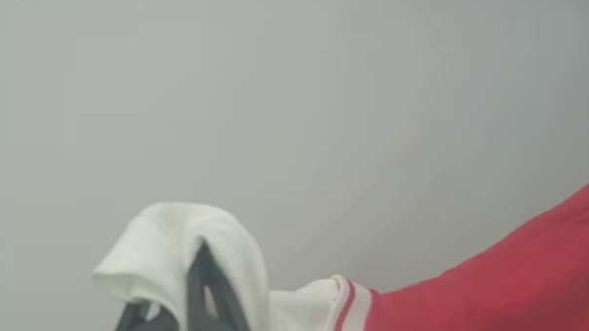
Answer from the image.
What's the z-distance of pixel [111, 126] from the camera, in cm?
Depth: 42.9 cm.
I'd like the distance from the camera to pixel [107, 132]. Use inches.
Depth: 16.8 in.
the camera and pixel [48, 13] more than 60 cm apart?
no
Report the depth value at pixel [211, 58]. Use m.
0.474 m from the camera.
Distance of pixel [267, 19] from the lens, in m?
Around 0.504 m.
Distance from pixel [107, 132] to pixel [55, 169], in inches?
Around 2.3 in, point to point.
